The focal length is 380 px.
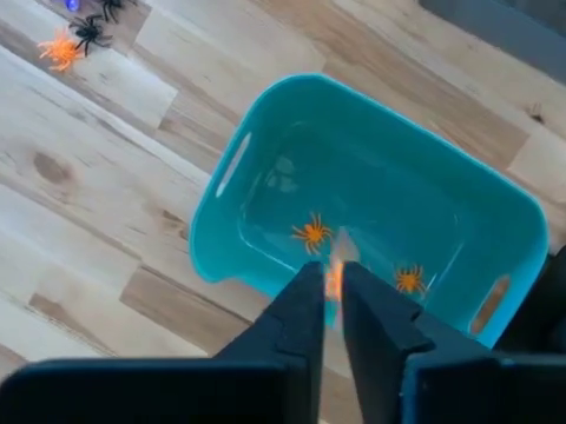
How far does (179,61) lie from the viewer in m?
0.305

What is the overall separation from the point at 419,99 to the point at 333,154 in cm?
8.1

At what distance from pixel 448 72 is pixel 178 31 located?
0.704 ft

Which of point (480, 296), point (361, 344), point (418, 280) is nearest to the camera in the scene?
point (361, 344)

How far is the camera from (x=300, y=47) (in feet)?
0.982

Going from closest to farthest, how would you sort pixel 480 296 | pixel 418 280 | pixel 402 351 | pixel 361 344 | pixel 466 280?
pixel 402 351
pixel 361 344
pixel 480 296
pixel 466 280
pixel 418 280

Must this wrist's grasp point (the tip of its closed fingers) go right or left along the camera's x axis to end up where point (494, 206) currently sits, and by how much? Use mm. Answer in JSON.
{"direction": "right", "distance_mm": 134}

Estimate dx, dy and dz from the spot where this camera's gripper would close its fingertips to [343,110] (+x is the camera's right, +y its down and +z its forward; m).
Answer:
(0.026, -0.087, 0.146)

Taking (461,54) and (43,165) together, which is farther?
(43,165)

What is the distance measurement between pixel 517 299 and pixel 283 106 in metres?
0.197

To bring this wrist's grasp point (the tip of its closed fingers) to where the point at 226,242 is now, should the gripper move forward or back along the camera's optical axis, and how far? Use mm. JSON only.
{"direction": "forward", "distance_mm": 181}

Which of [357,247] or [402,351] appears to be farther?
[357,247]

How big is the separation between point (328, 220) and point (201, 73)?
6.09 inches

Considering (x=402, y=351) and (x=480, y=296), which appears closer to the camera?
(x=402, y=351)

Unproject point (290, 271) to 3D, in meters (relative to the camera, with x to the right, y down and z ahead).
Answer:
(0.007, 0.049, 0.315)

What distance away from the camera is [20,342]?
33.7cm

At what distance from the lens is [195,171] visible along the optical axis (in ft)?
1.030

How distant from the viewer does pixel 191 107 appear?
1.012ft

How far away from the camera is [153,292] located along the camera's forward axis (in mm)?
327

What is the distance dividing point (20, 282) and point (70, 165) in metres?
0.110

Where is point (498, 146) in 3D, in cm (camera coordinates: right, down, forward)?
(17.4, -5.3, 30.1)

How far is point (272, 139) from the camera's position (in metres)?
0.299

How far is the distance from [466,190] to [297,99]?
0.139 metres

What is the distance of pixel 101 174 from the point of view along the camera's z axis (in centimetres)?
31.7

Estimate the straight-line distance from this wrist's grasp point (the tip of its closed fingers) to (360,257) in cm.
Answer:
21.1

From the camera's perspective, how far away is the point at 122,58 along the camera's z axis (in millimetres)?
306

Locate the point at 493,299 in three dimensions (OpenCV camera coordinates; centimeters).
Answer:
(14.7, 6.1, 26.0)
